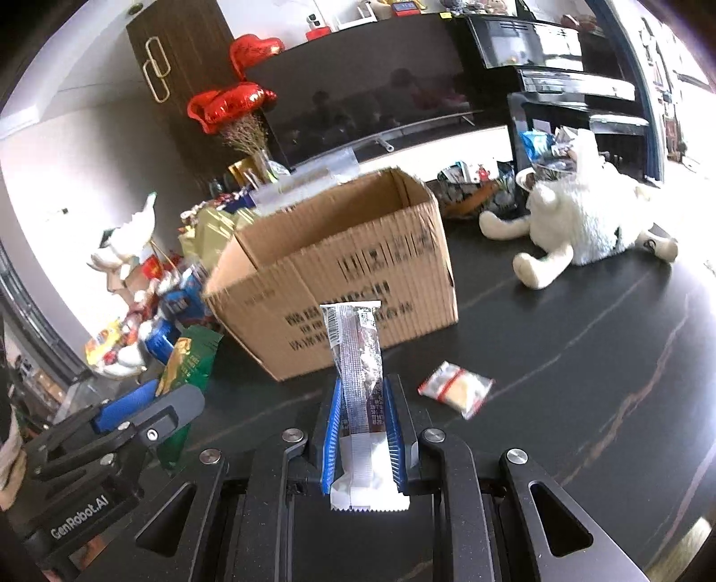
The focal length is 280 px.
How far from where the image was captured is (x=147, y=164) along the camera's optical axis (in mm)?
2077

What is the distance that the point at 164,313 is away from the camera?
387 millimetres

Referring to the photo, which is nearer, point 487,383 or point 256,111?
point 487,383

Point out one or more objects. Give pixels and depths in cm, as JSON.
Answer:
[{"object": "white plush toy", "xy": [582, 215], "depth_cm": 24.3}, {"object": "small white-and-red sachet", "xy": [457, 390], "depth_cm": 23.6}, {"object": "long silver bar", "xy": [358, 358], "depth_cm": 12.4}, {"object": "open box", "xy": [349, 273], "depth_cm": 23.6}]

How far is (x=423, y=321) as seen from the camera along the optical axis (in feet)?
0.955

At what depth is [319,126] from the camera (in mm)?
1313

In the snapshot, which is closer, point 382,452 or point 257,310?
point 382,452

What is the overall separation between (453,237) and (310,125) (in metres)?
1.342

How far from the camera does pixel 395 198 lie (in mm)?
339

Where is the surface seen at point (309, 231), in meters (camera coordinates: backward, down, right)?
(-0.355, -0.103, -0.070)

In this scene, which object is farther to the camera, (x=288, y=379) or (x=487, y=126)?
(x=487, y=126)

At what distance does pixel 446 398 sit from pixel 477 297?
144 mm

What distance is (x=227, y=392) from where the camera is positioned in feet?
1.142

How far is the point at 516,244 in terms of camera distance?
365 millimetres

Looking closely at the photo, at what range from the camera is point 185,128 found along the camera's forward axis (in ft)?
3.960

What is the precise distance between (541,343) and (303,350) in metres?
0.257

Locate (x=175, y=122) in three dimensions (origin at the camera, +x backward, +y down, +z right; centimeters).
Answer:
(-116.3, -119.1, -120.1)

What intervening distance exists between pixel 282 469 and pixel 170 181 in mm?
3405
